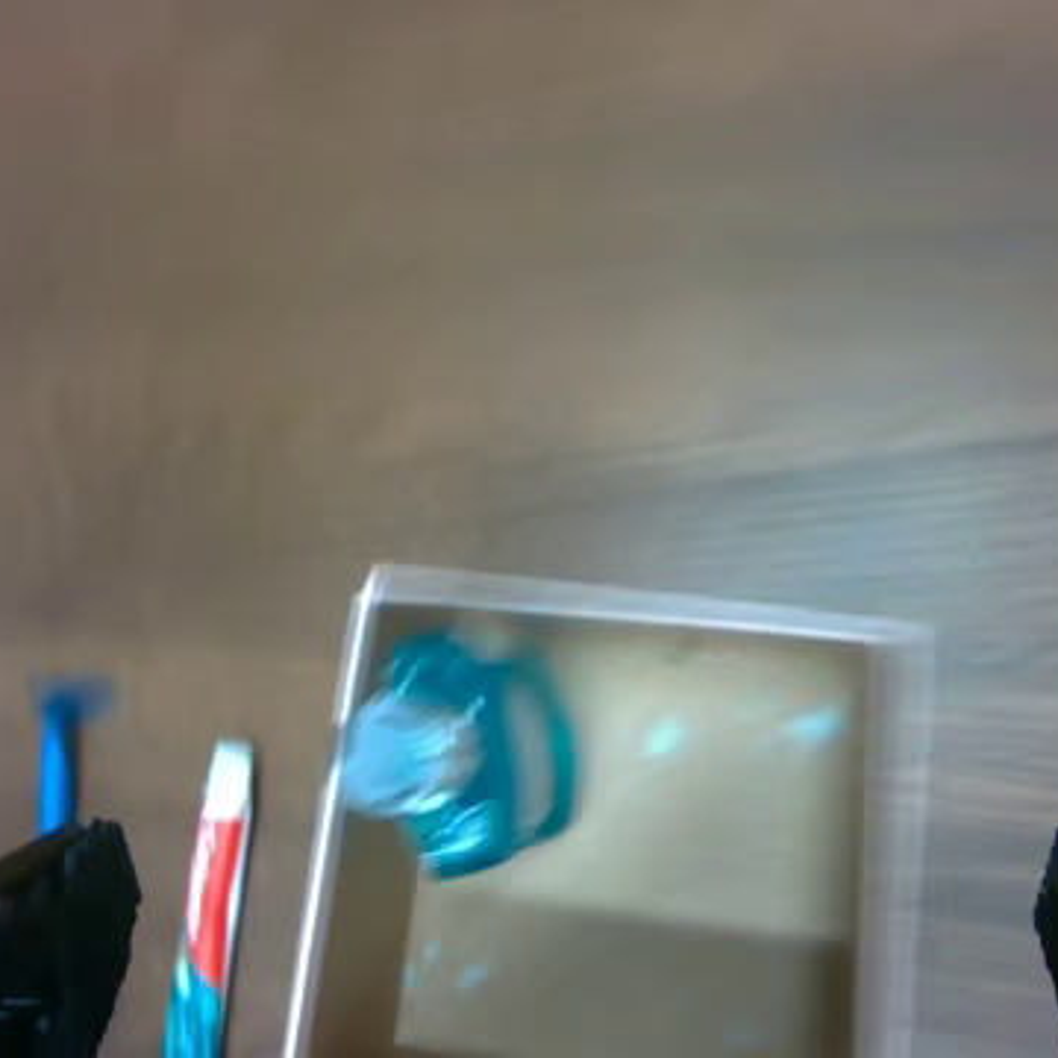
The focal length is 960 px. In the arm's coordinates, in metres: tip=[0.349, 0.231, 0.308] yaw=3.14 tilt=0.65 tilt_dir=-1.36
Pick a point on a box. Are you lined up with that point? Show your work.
Box: pixel (695, 930)
Spot straight below the gripper: (694, 757)
Offset right in the picture ~ -0.001 m
Offset up in the picture ~ -0.068 m
Picture right, in the arm's axes = (cos(yaw), sin(yaw)) = (cos(3.14), sin(3.14)) = (-1.000, 0.002)
Picture up, in the arm's axes = (-sin(yaw), cos(yaw)) = (-0.002, -1.000)
Move = offset right * picture right + offset up * picture up = -0.001 * (-1.000, 0.002) + (-0.068) * (-0.002, -1.000) = (0.001, 0.068) m
New position = tip + move = (0.349, 0.231) + (0.001, 0.068) = (0.350, 0.299) m
Distance to move = sqrt(0.001**2 + 0.068**2) = 0.068 m
Lined up (within 0.02 m)? 0.068 >= 0.02, so no
